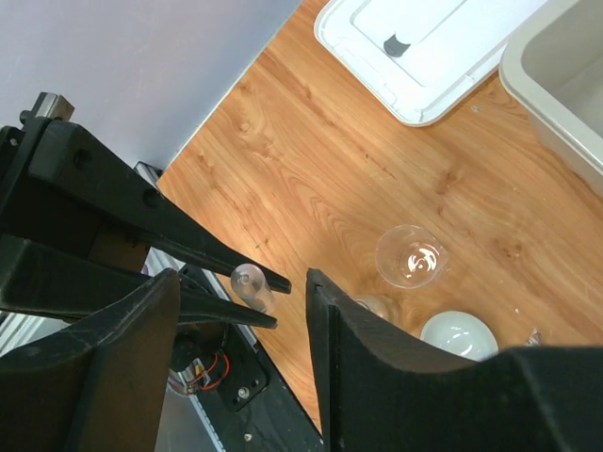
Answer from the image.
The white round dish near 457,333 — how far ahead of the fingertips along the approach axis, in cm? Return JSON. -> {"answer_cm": 8.2}
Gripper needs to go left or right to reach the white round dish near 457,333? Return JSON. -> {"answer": "right"}
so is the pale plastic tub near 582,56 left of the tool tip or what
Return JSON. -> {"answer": false}
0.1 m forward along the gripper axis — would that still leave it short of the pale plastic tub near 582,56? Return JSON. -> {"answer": true}
